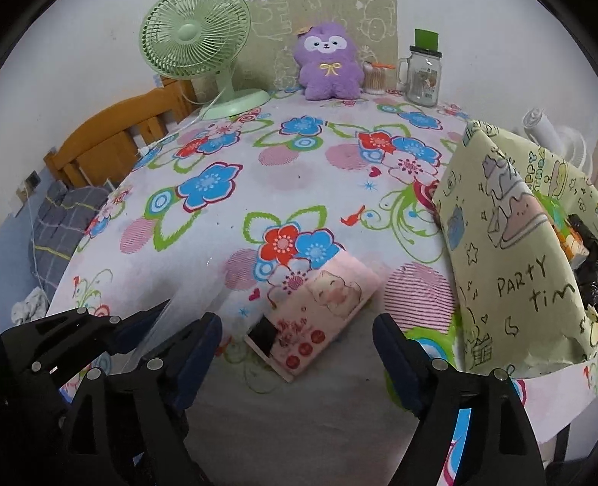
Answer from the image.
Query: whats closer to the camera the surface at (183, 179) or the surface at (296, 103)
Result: surface at (183, 179)
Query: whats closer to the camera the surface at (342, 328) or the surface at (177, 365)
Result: surface at (177, 365)
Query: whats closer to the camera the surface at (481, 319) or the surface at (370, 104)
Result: surface at (481, 319)
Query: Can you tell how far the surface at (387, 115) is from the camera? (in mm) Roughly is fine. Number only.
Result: 355
